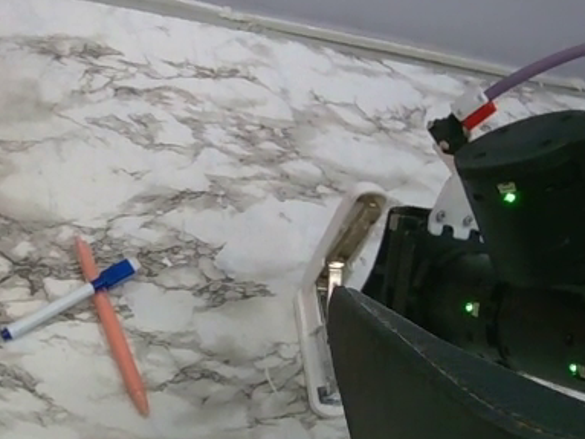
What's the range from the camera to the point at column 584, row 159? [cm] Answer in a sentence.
The scene depth at the point at column 584, row 159 is 28.1 centimeters.
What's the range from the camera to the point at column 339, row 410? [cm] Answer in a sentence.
The scene depth at the point at column 339, row 410 is 50.3 centimeters.
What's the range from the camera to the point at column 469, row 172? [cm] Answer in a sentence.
The scene depth at the point at column 469, row 172 is 31.1 centimeters.
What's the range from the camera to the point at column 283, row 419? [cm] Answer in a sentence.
The scene depth at the point at column 283, row 419 is 48.7 centimeters.
